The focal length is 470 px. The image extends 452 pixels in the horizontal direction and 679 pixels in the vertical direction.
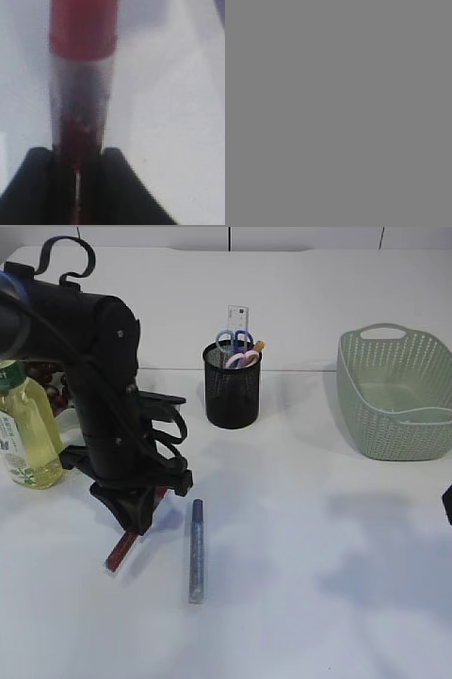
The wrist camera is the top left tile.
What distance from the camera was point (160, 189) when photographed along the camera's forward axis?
168 millimetres

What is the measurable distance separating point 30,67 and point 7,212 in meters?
0.055

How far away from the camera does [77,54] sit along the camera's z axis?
92 mm

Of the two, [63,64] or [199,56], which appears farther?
[199,56]

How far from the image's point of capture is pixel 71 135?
0.335 ft

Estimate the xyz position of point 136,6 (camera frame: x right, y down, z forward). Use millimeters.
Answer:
(7, -29, 130)

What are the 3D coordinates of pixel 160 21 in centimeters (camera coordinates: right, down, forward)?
(1.4, -2.6, 13.4)

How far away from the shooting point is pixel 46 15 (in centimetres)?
12.7

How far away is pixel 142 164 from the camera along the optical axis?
0.528 feet

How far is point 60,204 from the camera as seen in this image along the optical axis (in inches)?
4.40

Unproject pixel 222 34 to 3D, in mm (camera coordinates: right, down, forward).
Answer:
(32, -23, 140)

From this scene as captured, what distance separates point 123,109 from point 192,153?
30mm

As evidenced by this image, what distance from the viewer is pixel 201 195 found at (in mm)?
173

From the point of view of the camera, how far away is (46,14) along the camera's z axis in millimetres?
126

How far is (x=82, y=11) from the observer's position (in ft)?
0.286

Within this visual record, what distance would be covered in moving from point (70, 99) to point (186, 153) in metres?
0.074

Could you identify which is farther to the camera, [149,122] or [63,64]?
[149,122]

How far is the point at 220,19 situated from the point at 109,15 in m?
0.058

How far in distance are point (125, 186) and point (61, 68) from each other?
0.089 ft

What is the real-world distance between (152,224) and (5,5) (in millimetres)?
69
